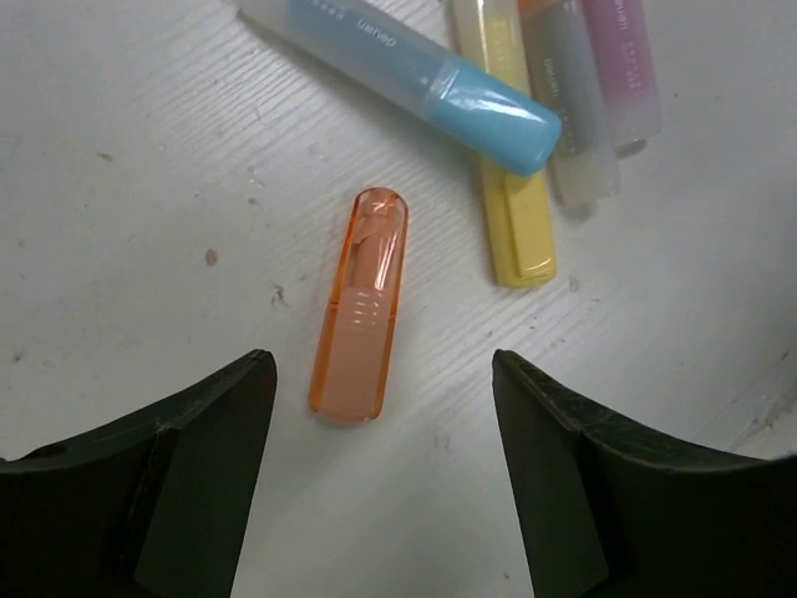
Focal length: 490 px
If you crop this photo from the bottom edge upward, is the yellow highlighter pen @ (513, 199) the last of the two to be cut away, compared with the loose translucent orange cap @ (361, 305)? Return JSON.

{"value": "yes"}

Which side of the loose translucent orange cap @ (361, 305), left or right from the camera's view, can a gripper come in from sideways with no risk of bumping the lilac pen @ (620, 62)? Return JSON.

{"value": "left"}

If the wrist camera were aimed at the lilac pen @ (620, 62), which way should it pan to aim at the translucent blue highlighter pen @ (411, 69), left or right? Return JSON.

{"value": "left"}

Which direction, left or right, do you sweep the yellow highlighter pen @ (513, 199) to get it closer to the gripper, as the camera sees it? Return JSON.

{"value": "left"}

